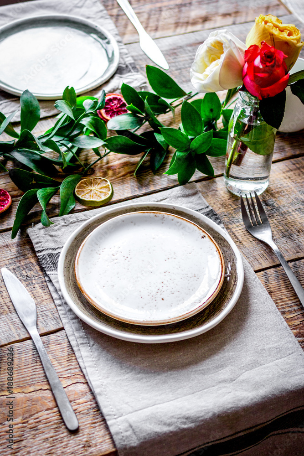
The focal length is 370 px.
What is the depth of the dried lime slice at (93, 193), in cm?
85.1
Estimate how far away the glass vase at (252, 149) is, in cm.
78.6
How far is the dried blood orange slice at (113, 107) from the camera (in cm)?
102.7
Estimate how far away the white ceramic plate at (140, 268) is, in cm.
66.0
